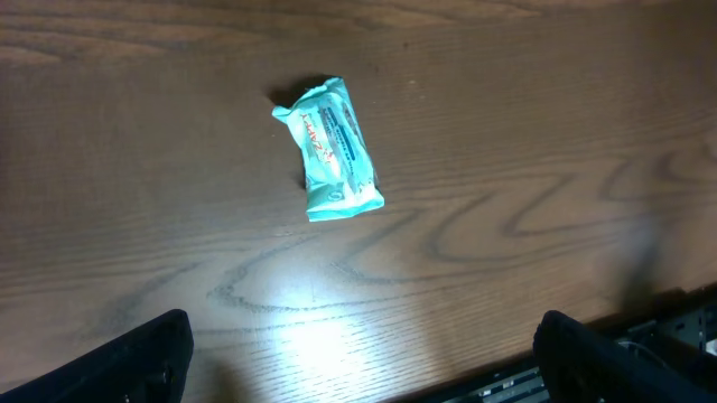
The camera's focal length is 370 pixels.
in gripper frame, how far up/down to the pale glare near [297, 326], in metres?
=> 0.195m down.
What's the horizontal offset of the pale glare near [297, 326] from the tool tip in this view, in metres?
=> 0.063m left.
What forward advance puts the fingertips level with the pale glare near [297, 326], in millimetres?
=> 197mm.
